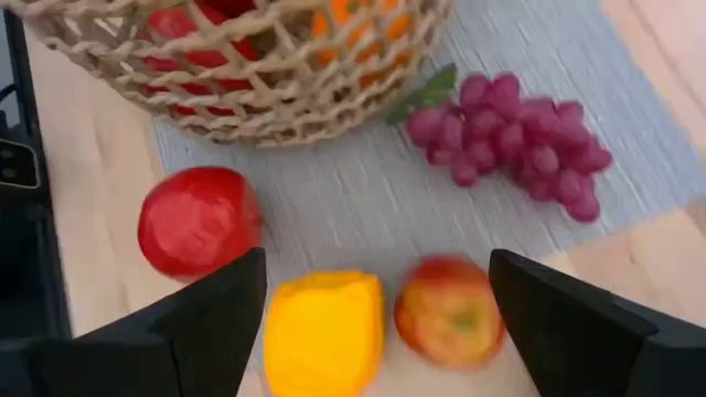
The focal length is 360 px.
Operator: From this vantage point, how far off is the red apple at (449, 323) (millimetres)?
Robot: 190 millimetres.
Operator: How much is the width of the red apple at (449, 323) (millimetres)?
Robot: 58 millimetres.
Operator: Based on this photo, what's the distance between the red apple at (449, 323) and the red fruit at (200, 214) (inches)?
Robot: 6.1 inches.
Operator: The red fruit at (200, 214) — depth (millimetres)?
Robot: 210 millimetres.
